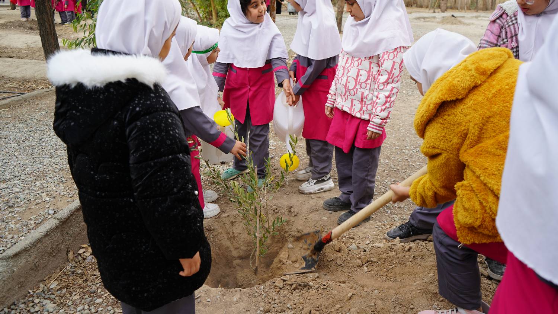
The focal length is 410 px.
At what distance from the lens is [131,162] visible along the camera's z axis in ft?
4.49

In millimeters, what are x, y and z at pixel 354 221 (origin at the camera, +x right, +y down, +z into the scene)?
(472, 404, 2543)

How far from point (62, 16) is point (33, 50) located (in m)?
4.76

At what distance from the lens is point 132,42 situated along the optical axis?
1512 millimetres

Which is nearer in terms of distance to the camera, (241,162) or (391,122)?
(241,162)

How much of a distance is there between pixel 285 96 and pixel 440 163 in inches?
85.4

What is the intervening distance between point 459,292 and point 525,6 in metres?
1.76

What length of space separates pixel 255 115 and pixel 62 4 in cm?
1174

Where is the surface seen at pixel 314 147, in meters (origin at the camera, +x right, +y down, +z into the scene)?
(0.33, -0.09, 3.70)

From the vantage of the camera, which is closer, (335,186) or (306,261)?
(306,261)

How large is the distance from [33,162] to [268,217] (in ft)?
8.37

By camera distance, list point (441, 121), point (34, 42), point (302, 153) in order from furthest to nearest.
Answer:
1. point (34, 42)
2. point (302, 153)
3. point (441, 121)

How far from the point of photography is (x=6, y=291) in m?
2.41

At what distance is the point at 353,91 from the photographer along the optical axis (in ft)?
9.75

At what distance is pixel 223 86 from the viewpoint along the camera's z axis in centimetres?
382

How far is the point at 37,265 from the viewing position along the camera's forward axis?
262 cm

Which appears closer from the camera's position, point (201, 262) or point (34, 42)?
point (201, 262)

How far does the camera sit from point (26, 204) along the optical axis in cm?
322

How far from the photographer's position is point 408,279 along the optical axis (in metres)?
2.51

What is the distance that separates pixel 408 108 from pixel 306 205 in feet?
10.4

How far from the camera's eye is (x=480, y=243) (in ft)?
5.44

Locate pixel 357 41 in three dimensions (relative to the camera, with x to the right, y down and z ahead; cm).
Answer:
(56, -81, 287)

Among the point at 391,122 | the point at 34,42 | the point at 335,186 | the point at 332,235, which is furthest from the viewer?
the point at 34,42
